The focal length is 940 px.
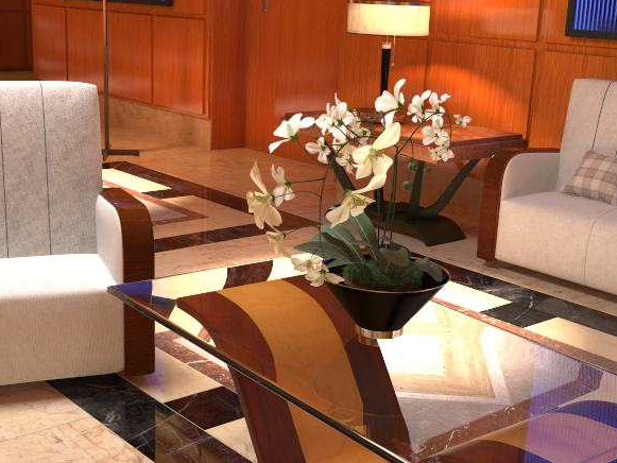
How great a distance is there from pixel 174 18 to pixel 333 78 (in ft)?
5.47

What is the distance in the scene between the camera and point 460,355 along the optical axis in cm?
224

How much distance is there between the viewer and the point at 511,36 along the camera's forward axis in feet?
17.4

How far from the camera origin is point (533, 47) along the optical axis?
17.2ft

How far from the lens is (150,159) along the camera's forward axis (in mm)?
7241

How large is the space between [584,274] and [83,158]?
2.30 metres

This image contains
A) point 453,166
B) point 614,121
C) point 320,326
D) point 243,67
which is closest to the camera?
point 320,326

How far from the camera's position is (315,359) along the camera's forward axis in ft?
7.15

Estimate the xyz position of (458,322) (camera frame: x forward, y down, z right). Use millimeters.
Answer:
(2472, 239, 393)

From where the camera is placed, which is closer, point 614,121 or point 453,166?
point 614,121

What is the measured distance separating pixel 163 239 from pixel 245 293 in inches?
96.7

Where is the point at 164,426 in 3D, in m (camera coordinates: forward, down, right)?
(2.89, 0.60, -0.45)

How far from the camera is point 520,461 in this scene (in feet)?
5.71

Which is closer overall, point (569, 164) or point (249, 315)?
point (249, 315)

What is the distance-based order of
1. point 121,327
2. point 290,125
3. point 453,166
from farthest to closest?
point 453,166 → point 121,327 → point 290,125

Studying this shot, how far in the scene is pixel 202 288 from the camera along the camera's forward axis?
266cm

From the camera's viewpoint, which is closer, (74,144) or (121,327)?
(121,327)

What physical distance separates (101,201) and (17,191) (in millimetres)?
287

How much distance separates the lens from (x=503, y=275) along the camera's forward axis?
4624 millimetres

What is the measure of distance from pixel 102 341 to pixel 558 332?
6.14 feet

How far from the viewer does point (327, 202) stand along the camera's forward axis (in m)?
6.05

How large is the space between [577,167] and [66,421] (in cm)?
293

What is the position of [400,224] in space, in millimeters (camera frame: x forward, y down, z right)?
(5221, -38, 512)
